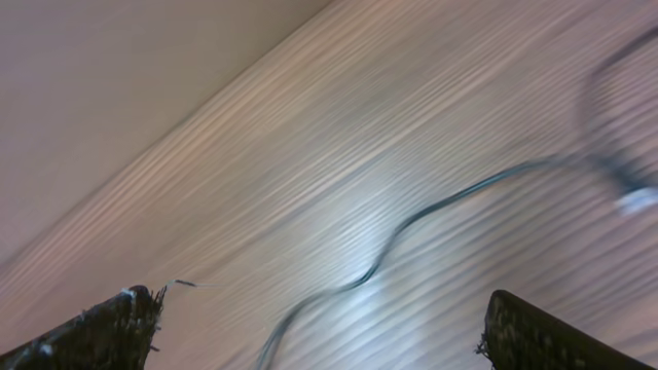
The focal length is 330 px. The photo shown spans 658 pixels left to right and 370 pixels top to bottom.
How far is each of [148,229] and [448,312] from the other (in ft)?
1.096

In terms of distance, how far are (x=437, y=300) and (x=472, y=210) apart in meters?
0.082

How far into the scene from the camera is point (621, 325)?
0.241m

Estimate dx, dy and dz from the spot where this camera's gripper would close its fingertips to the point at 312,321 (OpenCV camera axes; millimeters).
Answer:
(-13, 94, 217)

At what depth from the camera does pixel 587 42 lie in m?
0.276

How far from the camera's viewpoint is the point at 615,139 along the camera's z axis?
10.22 inches

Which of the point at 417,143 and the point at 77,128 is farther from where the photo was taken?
the point at 77,128

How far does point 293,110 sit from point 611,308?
0.317 metres

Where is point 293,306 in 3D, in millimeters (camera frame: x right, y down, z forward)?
(-31, 118, 320)

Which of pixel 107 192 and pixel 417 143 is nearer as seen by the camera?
pixel 417 143

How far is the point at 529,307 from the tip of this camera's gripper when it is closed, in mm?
52

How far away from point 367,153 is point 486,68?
13.1 cm

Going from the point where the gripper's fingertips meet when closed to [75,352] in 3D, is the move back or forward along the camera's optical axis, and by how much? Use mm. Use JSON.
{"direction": "back", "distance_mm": 32}

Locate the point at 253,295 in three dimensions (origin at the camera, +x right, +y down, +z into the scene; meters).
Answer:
(-0.073, 0.113, 0.335)

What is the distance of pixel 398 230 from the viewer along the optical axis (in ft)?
0.985

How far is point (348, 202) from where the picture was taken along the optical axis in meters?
0.319

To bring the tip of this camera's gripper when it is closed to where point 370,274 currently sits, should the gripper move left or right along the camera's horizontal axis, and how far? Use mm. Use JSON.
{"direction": "right", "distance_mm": 40}

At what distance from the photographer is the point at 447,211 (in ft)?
0.950

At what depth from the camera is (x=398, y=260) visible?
29.6 centimetres

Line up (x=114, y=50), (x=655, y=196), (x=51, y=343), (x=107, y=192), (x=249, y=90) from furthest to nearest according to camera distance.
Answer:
(x=107, y=192), (x=249, y=90), (x=114, y=50), (x=655, y=196), (x=51, y=343)

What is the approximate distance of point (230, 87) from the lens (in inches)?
15.07

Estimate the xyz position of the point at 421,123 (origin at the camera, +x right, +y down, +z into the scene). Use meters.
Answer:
(0.088, -0.055, 0.309)

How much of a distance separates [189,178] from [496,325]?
358 mm

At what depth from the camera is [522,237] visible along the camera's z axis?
0.269 metres

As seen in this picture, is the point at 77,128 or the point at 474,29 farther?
the point at 77,128

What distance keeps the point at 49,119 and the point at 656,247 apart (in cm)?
52.4

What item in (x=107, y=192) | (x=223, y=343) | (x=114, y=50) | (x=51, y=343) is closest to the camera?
(x=51, y=343)
